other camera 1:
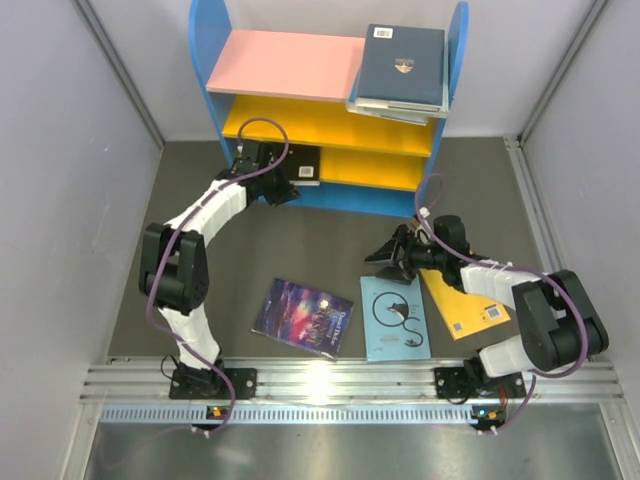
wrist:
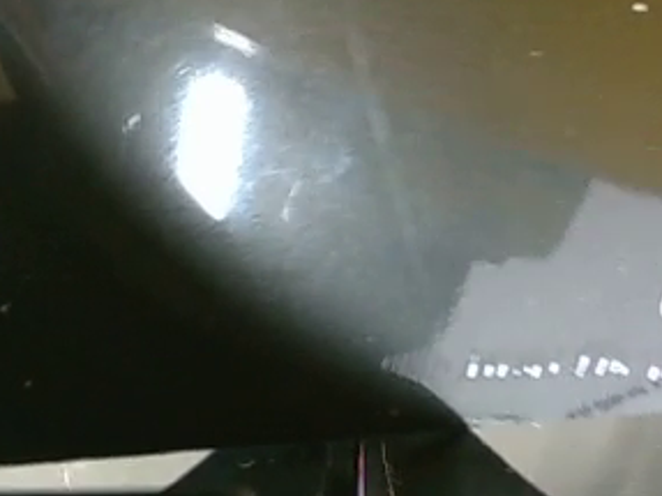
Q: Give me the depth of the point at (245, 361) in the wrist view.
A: 8.6 cm.
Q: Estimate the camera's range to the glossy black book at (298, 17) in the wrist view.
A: 7.6 cm.
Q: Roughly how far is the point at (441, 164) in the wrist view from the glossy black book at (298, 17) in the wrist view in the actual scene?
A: 2.1 cm.
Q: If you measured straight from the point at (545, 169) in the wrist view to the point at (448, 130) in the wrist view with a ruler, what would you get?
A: 1.3 cm.
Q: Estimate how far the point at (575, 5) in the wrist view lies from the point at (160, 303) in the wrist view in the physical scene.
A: 4.9 cm.
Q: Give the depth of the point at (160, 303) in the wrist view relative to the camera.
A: 8.0 cm.
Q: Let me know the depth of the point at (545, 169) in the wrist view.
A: 9.3 cm.
